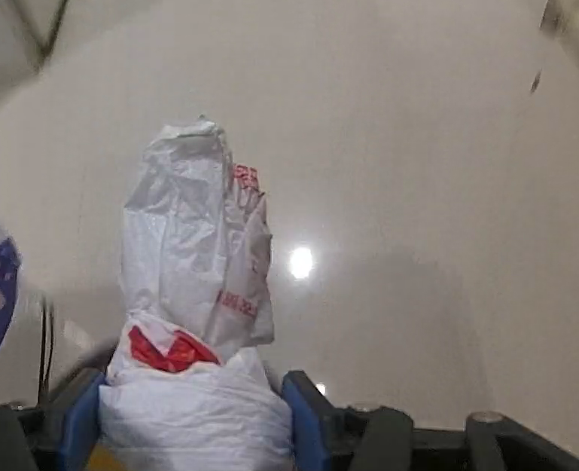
What is the depth value of point <530, 216>, in mm? ~813 mm
For the white plastic bag at <198, 317> and point <12, 467>, which is farther from the camera? The white plastic bag at <198, 317>
For this image, is point <498, 93> less than 2000 mm away from the camera? (Y/N) Y
Measured from the camera, is point <501, 301> farther than point <254, 89>? (Y/N) N
